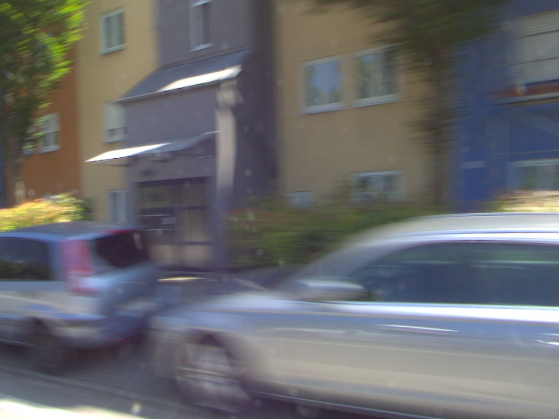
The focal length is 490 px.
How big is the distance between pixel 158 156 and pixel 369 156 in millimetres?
4890

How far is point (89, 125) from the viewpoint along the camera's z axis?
15561 mm

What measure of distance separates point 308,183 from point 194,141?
334cm

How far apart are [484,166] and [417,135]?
1.48 m

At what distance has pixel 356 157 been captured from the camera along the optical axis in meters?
11.9

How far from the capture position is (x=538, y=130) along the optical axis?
1046 cm

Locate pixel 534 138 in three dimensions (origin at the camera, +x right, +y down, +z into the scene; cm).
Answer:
(491, -132, 1050)

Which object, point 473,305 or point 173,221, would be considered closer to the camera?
point 473,305

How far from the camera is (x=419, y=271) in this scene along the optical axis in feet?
15.7

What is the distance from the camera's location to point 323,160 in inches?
483

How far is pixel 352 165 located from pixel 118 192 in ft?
25.0

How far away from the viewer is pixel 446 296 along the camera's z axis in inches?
134

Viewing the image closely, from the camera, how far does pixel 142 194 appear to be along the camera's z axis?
465 inches

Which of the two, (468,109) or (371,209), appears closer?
(371,209)

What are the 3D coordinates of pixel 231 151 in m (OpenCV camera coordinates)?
(-1.08, -1.23, 10.82)

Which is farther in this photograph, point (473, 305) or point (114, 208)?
point (114, 208)

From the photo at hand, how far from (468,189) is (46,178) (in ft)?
43.9

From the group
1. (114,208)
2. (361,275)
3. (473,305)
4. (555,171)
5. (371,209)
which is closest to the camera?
(473,305)

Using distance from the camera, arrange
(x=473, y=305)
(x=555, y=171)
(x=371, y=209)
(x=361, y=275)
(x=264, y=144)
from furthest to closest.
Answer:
1. (x=264, y=144)
2. (x=555, y=171)
3. (x=371, y=209)
4. (x=361, y=275)
5. (x=473, y=305)

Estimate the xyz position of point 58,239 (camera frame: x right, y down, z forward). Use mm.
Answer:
(-2398, 305, 5044)

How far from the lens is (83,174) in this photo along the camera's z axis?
15.7 metres

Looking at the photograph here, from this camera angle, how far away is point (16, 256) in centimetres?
521

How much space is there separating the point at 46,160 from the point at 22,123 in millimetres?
3790
